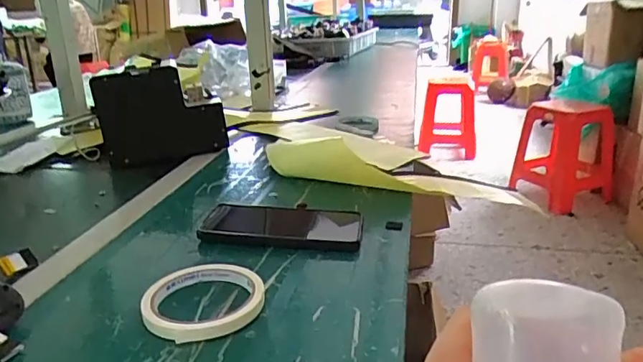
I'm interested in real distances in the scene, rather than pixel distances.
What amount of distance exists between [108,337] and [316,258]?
199 millimetres

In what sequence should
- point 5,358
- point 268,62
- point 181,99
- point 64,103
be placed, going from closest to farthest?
point 5,358 < point 181,99 < point 268,62 < point 64,103

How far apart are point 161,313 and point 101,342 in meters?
0.047

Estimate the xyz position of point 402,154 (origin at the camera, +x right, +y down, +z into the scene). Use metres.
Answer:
(0.132, -0.043, 0.838)

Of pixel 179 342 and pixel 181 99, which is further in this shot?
pixel 181 99

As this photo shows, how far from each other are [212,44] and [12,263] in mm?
1080

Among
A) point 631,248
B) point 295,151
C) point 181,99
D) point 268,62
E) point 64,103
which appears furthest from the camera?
point 631,248

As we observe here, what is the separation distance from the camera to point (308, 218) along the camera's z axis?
0.604 metres

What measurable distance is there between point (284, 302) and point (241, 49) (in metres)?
1.110

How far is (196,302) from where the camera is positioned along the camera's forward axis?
426 millimetres

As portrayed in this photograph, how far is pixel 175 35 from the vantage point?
1.728 meters

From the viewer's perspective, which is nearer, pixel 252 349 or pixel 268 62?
pixel 252 349

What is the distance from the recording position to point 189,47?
1609 mm

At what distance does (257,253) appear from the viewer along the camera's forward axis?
0.509m

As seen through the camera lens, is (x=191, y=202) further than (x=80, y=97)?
No

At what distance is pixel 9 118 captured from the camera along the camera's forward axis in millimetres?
1184

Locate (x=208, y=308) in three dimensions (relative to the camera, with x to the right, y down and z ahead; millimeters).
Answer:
(-93, 104, 426)

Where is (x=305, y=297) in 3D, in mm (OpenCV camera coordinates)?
(-13, 97, 431)

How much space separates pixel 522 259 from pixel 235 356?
1.999 metres

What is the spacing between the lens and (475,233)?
2.465 meters

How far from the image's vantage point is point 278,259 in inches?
19.73

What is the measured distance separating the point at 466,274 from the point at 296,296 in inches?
66.66

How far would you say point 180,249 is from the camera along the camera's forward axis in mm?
513
